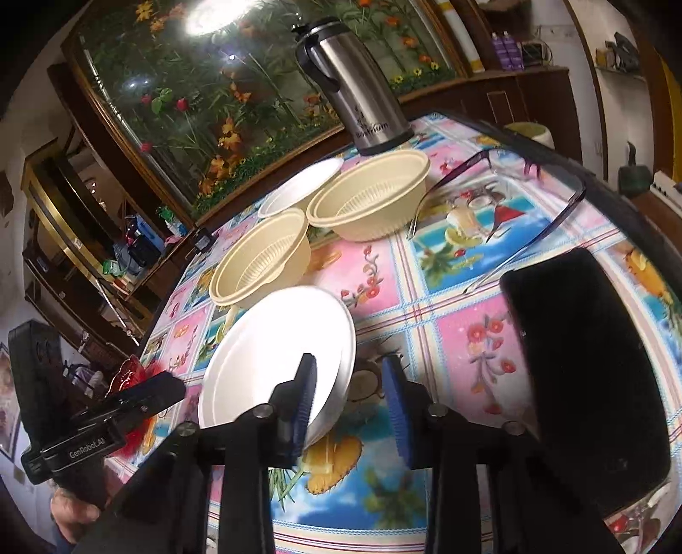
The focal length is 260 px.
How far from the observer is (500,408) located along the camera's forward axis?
0.111 m

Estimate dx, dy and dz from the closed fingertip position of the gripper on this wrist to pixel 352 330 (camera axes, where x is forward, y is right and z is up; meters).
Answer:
(0.011, 0.001, 0.017)

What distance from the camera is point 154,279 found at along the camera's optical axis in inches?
58.26

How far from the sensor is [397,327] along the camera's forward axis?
0.594 feet

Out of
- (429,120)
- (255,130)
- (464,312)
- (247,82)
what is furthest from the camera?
(255,130)

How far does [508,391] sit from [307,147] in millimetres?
1316

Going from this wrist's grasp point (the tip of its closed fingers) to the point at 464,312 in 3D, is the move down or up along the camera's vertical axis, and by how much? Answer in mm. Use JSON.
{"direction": "up", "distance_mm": 24}

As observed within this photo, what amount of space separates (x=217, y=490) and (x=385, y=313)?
202mm

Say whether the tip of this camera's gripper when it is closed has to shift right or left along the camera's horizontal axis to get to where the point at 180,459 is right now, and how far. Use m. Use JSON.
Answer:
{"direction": "left", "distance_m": 0.049}

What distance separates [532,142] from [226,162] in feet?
4.734

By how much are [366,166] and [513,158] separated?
0.191 meters

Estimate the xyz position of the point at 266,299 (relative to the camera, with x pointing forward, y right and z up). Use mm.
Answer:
(198, -64, -5)

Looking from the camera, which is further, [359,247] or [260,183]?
[260,183]

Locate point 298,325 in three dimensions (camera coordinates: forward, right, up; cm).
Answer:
(18.7, -3.6, -2.3)

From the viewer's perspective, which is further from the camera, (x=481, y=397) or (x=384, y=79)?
(x=384, y=79)

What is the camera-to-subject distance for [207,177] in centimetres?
127.3

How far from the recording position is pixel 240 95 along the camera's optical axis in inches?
37.95

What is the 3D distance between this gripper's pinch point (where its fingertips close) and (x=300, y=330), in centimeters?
6.8

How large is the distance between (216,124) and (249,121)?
0.198m

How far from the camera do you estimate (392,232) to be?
259 mm

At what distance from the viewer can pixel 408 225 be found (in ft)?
0.833

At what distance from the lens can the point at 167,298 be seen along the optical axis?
595 millimetres

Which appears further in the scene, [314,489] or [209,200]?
[209,200]

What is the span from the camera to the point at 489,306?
0.153 metres

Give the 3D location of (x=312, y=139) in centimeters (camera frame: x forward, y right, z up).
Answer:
(115.7, -18.1, 78.1)

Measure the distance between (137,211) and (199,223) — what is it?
52.2 centimetres

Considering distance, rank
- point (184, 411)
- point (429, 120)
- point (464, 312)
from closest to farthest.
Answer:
point (464, 312) < point (184, 411) < point (429, 120)
